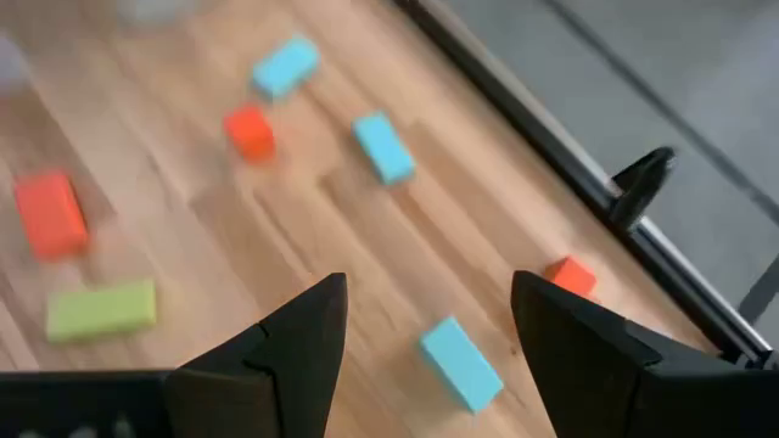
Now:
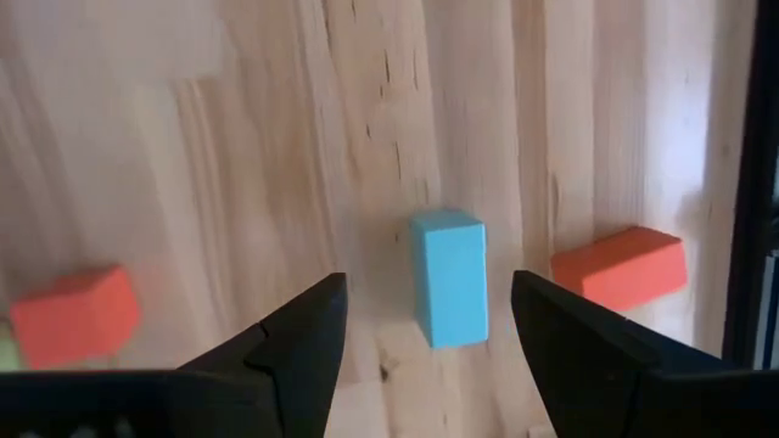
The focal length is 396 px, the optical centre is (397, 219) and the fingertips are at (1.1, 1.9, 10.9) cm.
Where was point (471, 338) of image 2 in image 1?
[492, 390]
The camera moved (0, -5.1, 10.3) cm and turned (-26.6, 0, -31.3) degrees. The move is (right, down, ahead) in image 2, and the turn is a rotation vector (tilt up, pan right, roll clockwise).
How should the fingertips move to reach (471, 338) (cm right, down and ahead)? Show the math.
Match in image 1: (492, 390)
Lens distortion: small
With the camera's turn undone = (492, 390) rotated by (26.6, 0, 31.3) degrees = (437, 226)
Shift in y = 226 - 338 = -112 px
Pixels from centre = 226 - 219 = 7 px
Depth = (focal length * move down - pixels from centre * move ahead) / shift = (396 * (-5.1) - 7 * 10.3) / (-112) = (-2019.6 - 72.1) / (-112) = -2091.7 / (-112) = 18.7 cm
Right of the camera = (x - centre x) * depth / focal length = (471 - 397) * 18.7 / 396 = 3.5 cm
Down from the camera = (y - centre y) * depth / focal length = (338 - 219) * 18.7 / 396 = 5.6 cm
From the fingertips = (right, down, depth) - fingertips = (3.5, 5.6, 18.7) - (1.1, 1.9, 10.9) = (2.4, 3.7, 7.8) cm
Would the fingertips close on that exact spot? no
